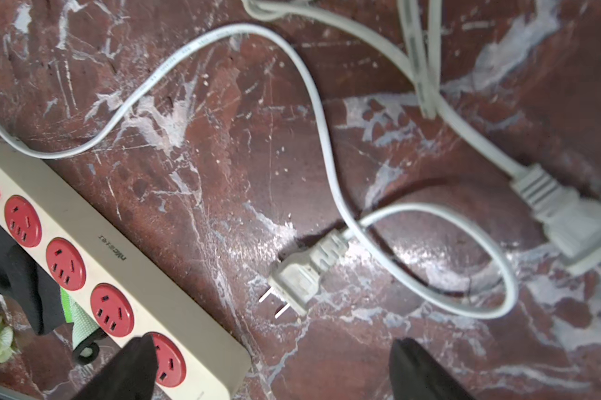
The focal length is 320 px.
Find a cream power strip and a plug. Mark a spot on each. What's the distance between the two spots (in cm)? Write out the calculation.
Cream power strip: at (107, 274), depth: about 20.3 cm
Plug: at (294, 280), depth: about 16.7 cm
Difference in the image plane: about 11.8 cm
Depth difference = 20.3 - 16.7 = 3.6 cm
Distance = sqrt(difference in the image plane^2 + depth difference^2) = sqrt(11.8^2 + 3.6^2) = 12.3 cm
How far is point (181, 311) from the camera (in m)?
0.208
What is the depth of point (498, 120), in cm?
13.0
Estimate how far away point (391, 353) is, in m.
0.095
